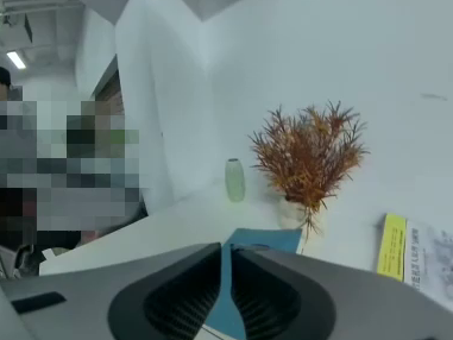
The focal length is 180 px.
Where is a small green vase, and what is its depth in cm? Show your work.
Position in the image: (234, 178)
Edge pixels: (235, 158), (235, 202)
Apparent span = 202 − 158 = 44 px
Physical span ≈ 12.6 cm
Distance = focal length × physical span ÷ apparent span = 180 × 12.6 ÷ 44 = 51.5 cm
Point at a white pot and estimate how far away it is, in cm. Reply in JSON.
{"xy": [291, 213], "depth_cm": 33.6}
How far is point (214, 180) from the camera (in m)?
0.64
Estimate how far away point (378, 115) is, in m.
0.27
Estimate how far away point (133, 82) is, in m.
0.56
